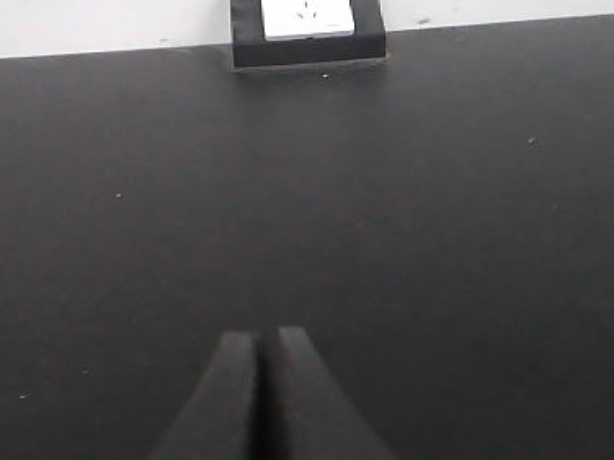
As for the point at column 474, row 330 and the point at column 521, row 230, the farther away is the point at column 521, row 230.
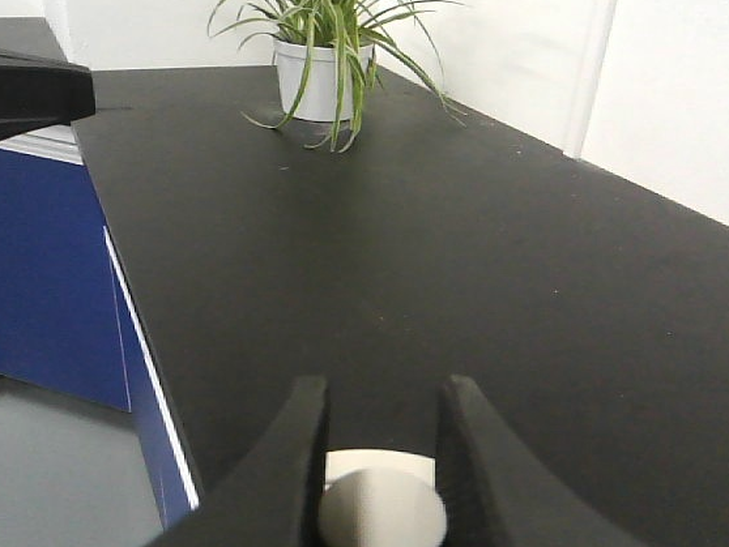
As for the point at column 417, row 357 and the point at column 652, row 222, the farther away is the point at column 652, row 222.
